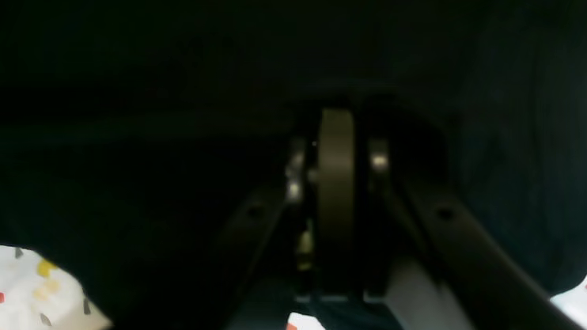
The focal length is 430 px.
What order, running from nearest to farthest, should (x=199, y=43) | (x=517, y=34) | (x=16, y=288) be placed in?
(x=517, y=34) → (x=199, y=43) → (x=16, y=288)

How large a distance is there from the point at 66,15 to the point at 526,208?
0.180m

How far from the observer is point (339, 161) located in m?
0.096

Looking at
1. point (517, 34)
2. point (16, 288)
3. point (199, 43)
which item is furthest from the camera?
point (16, 288)

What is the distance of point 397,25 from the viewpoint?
0.484 ft

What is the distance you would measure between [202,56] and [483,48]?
100 millimetres

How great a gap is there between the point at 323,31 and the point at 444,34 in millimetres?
42

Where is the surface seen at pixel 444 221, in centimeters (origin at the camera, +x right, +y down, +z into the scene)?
(2.8, 1.0, 7.7)

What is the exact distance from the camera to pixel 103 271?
0.631 ft

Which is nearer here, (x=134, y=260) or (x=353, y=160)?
(x=353, y=160)

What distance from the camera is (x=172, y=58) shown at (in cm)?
16.7

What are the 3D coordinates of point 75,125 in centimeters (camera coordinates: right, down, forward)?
(-8.2, -1.5, 17.9)

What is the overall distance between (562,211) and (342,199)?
3.87 inches

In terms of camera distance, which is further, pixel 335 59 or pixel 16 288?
pixel 16 288

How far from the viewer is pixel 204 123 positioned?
169 mm

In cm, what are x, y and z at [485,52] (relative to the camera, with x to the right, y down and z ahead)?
(6.5, -3.8, 14.1)

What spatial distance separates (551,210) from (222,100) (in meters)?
0.126

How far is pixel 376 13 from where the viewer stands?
5.84 inches

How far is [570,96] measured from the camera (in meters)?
0.136

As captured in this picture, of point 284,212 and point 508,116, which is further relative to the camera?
point 508,116

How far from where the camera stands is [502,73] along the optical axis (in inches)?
5.51

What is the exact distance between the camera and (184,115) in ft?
0.559

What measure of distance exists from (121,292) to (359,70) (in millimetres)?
136
